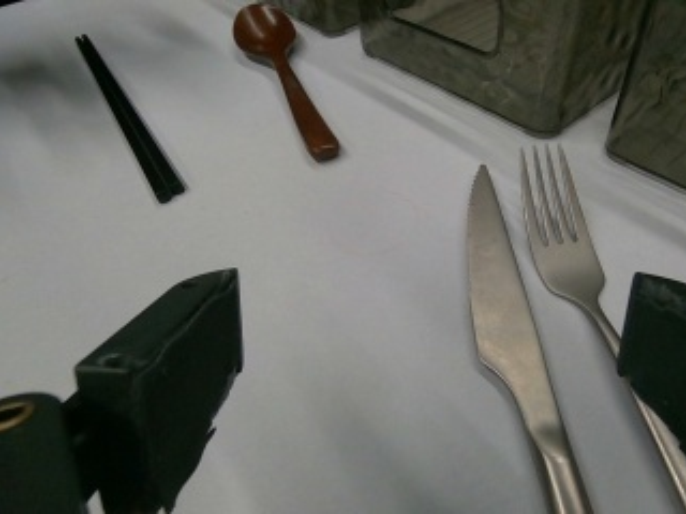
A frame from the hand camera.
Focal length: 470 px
the spot at [639, 63] depth: 181 mm
camera range to the spot at [189, 228]: 217 mm
the spot at [393, 277] vs the spot at [326, 405] closest: the spot at [326, 405]
the spot at [393, 277] to the spot at [639, 63] straight line: 135 mm
the spot at [603, 176] depth: 206 mm
camera-to-spot at [305, 474] distance: 135 mm
